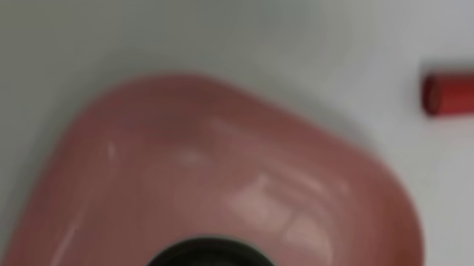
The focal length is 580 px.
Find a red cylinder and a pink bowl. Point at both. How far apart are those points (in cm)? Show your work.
Red cylinder: pixel (463, 92), depth ≈ 20.3 cm
Pink bowl: pixel (178, 175), depth ≈ 20.6 cm
Gap in the image plane ≈ 10.4 cm
Depth gap = 20.6 − 20.3 = 0.3 cm
Distance = √(gap in the image plane² + depth gap²) = √(10.4² + 0.3²) = 10.4 cm
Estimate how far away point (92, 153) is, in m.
0.204
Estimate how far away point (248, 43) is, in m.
0.204
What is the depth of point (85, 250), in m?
0.207
